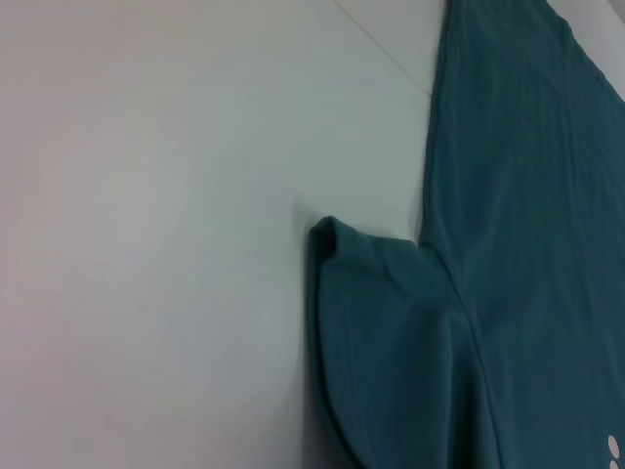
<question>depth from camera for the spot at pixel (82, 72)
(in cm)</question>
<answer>The spot at pixel (82, 72) sits about 20.1 centimetres away.</answer>
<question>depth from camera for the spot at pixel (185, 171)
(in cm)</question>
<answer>The spot at pixel (185, 171) sits about 21.6 centimetres away.</answer>
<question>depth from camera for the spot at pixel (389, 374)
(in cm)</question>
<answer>The spot at pixel (389, 374) sits about 24.6 centimetres away.</answer>
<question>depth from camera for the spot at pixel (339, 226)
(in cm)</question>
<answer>The spot at pixel (339, 226) sits about 24.7 centimetres away.</answer>
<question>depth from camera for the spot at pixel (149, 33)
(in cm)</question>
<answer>The spot at pixel (149, 33) sits about 23.0 centimetres away.</answer>
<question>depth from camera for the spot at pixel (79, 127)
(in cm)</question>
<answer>The spot at pixel (79, 127) sits about 19.3 centimetres away.</answer>
